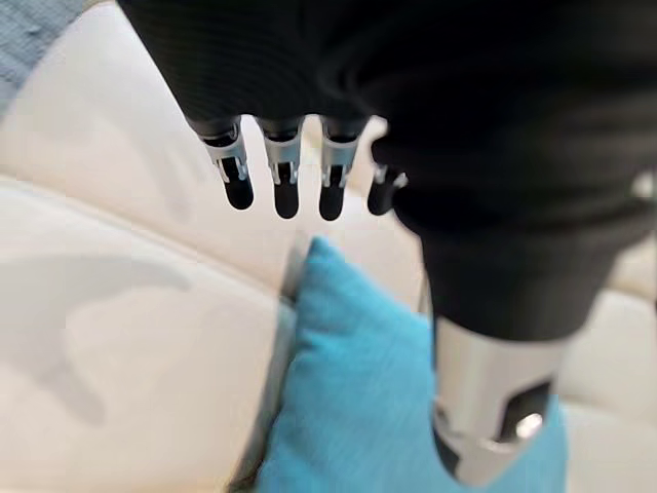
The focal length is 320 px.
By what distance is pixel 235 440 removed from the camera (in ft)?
0.871

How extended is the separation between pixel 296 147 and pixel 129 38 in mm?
200

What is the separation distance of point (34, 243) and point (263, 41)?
0.209 m

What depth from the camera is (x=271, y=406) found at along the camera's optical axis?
0.292 metres

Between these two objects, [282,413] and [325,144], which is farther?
[282,413]

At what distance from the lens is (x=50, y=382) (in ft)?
0.602

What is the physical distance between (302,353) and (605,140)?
0.284 meters

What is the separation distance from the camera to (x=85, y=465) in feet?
0.628

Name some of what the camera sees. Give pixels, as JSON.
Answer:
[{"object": "blue cushion", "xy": [359, 402]}]

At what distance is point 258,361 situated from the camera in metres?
0.284

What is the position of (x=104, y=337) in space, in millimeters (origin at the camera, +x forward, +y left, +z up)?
(203, 146, -45)

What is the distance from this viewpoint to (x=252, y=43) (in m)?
0.065

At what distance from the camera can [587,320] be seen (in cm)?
5.9

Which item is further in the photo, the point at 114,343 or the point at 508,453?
the point at 114,343

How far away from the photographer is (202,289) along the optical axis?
0.251 meters

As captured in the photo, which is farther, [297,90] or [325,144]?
[325,144]

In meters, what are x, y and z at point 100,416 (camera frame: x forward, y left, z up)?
(0.198, 0.145, -0.093)

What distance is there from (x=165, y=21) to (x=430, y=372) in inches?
11.24
